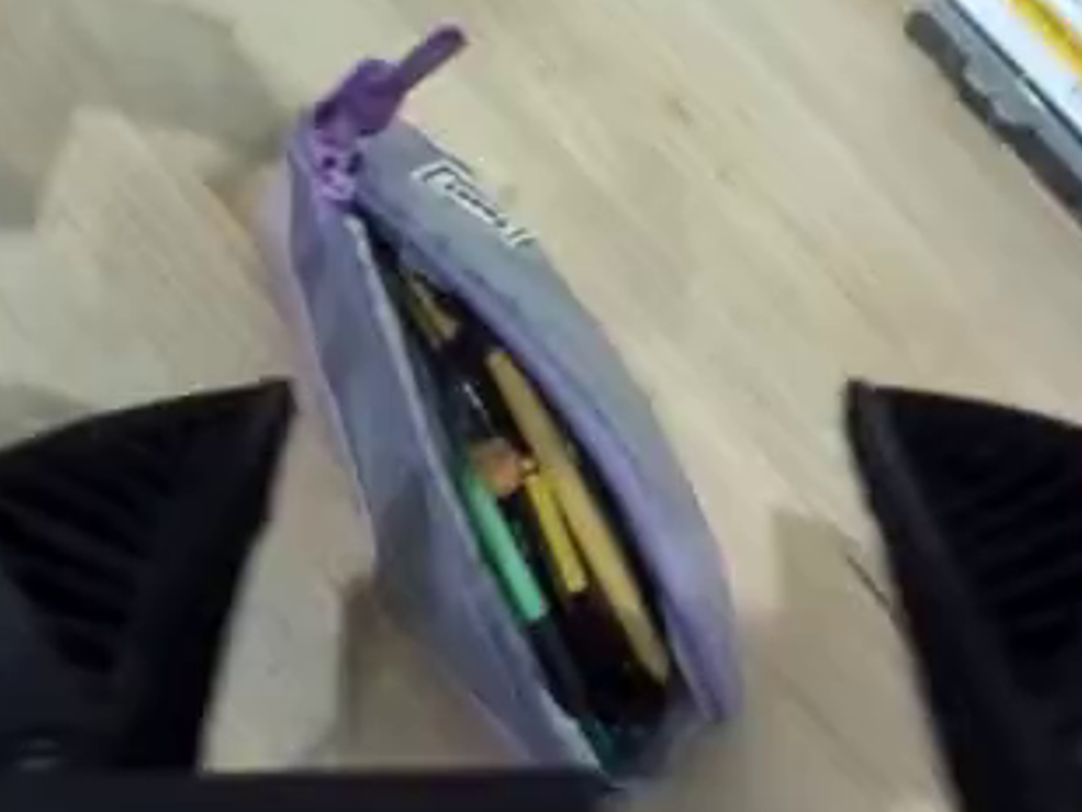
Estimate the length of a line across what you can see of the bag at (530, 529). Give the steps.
Physical size ≈ 20.5 cm
Edges: (316, 111), (653, 768)
Size in the image = √((653 - 316)² + (768 - 111)²) = 738 px
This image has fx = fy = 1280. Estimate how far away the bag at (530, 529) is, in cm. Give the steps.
Depth = focal length · physical size / size in the image = 1280 · 20.5 / 738 = 35.6 cm
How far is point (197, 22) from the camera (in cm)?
45.9
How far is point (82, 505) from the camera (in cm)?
15.2
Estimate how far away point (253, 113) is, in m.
0.451
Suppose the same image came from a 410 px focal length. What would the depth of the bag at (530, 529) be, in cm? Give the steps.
Depth = focal length · physical size / size in the image = 410 · 20.5 / 738 = 11.4 cm
